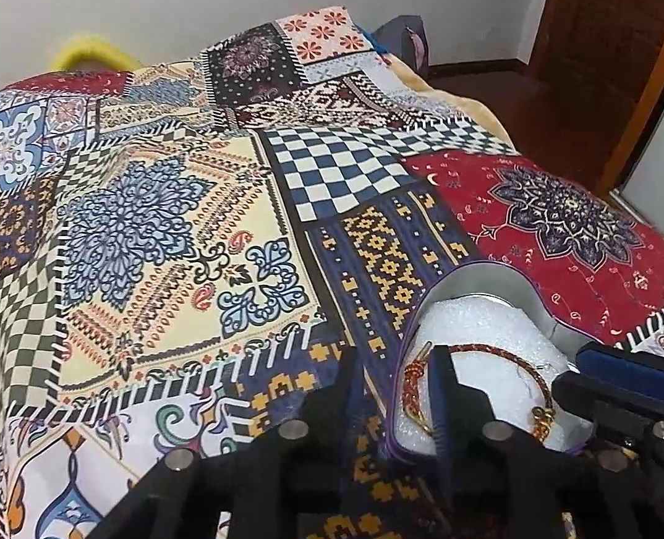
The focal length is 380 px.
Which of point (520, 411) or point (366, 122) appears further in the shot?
point (366, 122)

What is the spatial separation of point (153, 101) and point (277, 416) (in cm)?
50.6

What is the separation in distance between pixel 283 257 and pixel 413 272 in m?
0.076

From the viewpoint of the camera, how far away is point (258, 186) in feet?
0.820

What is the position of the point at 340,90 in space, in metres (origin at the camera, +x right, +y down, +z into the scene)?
(0.006, -0.257, 0.507)

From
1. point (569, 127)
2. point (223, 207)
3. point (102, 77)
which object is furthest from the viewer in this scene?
point (569, 127)

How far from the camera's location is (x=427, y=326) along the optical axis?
0.168 metres

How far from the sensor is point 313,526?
13.2 cm

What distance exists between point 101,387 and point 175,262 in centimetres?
8.7

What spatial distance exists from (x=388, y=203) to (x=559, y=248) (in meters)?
0.112

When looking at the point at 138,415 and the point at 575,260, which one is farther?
the point at 575,260

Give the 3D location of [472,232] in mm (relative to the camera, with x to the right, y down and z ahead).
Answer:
(84, -23, 218)

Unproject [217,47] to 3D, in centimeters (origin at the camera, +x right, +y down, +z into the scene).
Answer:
(-23.5, -41.5, 61.6)

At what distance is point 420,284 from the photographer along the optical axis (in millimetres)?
201

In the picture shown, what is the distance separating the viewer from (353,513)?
13.5 centimetres

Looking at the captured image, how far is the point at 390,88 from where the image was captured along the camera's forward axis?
1.648ft

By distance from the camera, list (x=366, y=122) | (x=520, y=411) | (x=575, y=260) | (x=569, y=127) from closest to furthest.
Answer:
1. (x=520, y=411)
2. (x=575, y=260)
3. (x=366, y=122)
4. (x=569, y=127)

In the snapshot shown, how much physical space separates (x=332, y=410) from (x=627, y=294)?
19.6 cm

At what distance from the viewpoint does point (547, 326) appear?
15.2 centimetres

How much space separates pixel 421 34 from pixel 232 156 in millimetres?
1210

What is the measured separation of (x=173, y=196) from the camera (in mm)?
245

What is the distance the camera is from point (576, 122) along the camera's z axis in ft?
4.843
